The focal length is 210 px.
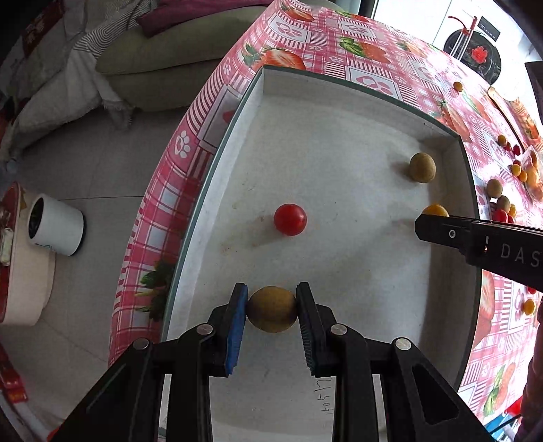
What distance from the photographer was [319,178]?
15.5 cm

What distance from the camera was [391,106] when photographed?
0.16 m

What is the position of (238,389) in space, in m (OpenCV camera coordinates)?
(-0.022, 0.111, 0.109)

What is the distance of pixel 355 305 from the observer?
126 mm

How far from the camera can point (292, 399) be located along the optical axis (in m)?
0.11

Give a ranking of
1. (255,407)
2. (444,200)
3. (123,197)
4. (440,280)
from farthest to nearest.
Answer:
(123,197)
(444,200)
(440,280)
(255,407)

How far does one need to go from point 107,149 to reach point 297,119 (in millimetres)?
1208

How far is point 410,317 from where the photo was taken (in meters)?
0.12

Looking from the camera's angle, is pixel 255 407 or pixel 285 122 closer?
pixel 255 407

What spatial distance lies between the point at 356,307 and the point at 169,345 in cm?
11.3

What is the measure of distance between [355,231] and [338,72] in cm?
20.5

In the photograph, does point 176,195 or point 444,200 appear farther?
point 444,200

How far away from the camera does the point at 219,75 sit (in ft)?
0.48

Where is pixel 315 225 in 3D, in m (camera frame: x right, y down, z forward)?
(0.030, 0.003, 0.143)

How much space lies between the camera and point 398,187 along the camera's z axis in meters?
0.15

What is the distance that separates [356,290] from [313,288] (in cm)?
3.1

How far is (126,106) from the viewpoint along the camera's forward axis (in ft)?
2.51
